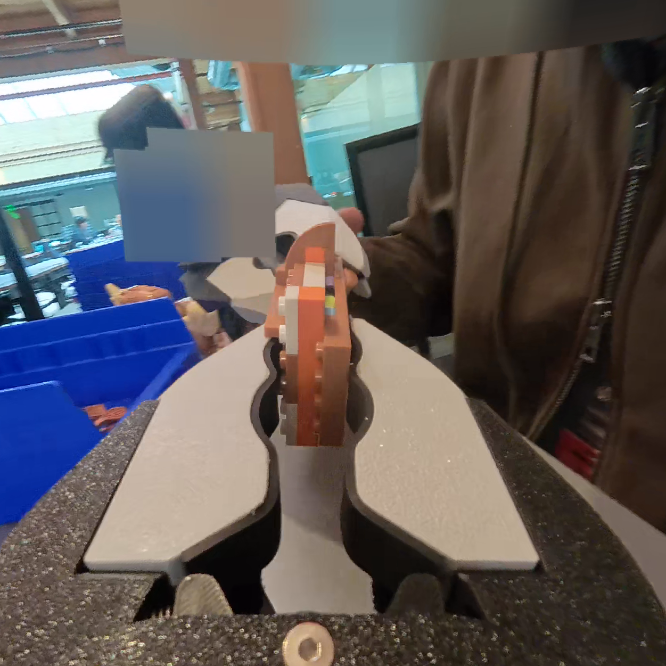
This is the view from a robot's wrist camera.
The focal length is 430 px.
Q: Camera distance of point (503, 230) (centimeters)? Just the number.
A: 30.1
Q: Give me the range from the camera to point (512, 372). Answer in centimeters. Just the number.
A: 31.4
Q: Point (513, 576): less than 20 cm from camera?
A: yep
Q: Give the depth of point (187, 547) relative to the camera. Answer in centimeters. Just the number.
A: 6.2
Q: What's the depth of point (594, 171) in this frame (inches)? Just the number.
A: 9.6
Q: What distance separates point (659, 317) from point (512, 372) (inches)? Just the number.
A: 4.4
